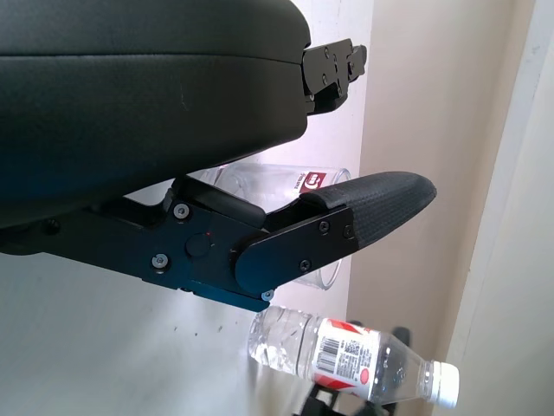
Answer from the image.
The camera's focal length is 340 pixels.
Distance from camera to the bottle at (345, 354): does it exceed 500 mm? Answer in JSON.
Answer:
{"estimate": false}
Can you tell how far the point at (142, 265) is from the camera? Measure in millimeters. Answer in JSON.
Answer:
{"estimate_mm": 94}
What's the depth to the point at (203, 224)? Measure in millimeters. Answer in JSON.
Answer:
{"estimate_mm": 97}
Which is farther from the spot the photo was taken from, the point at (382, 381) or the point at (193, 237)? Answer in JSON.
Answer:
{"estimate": "point at (382, 381)"}
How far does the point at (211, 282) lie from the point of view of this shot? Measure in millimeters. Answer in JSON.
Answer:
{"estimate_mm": 101}
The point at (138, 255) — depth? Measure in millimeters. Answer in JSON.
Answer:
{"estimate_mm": 93}
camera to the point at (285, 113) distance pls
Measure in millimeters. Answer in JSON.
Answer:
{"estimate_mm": 92}
